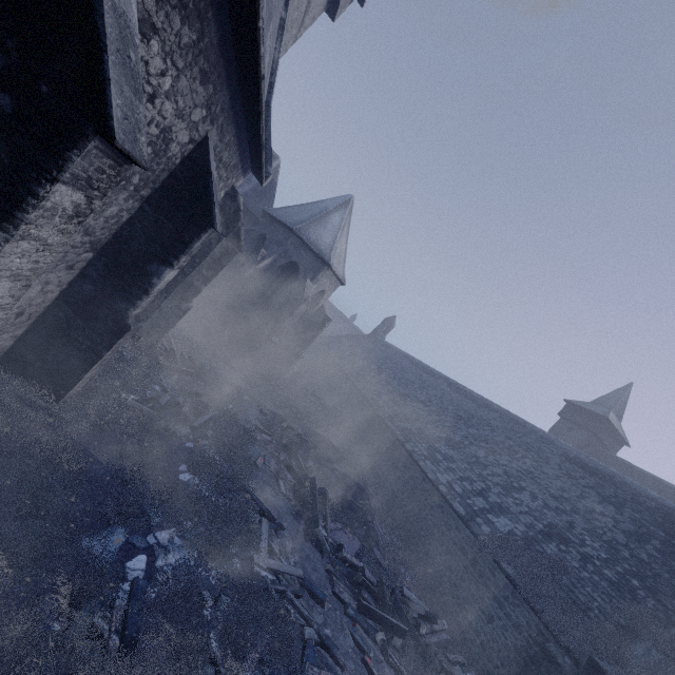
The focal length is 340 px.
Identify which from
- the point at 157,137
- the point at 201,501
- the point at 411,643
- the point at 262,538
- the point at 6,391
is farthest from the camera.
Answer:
the point at 411,643

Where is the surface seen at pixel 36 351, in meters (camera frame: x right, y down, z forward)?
(-5.49, 0.26, 6.16)

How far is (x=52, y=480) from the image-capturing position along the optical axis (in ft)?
16.4

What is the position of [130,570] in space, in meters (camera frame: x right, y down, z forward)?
(-3.14, 3.53, 5.12)

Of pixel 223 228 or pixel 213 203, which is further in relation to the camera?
pixel 223 228

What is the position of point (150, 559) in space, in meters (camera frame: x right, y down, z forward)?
(-3.10, 3.67, 5.58)

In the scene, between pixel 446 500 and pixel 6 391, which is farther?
pixel 446 500

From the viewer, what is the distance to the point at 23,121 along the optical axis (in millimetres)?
2139

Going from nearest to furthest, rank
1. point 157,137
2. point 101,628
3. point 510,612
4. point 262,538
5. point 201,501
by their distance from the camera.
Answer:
1. point 101,628
2. point 157,137
3. point 201,501
4. point 262,538
5. point 510,612

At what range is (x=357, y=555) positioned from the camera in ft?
34.0

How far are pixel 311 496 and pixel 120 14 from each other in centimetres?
1121

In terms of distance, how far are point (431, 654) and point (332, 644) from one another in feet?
12.6

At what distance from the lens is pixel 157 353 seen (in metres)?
11.2

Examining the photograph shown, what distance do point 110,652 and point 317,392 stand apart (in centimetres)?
2649

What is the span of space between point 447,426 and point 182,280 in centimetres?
1745

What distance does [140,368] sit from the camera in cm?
997

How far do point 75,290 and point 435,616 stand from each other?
12213 mm

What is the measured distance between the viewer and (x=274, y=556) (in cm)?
767

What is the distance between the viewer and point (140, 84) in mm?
2740

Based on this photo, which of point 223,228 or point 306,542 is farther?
point 223,228

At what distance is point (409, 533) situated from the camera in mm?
14969

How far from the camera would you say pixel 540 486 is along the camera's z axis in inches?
603

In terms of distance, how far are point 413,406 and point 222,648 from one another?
20.7 m
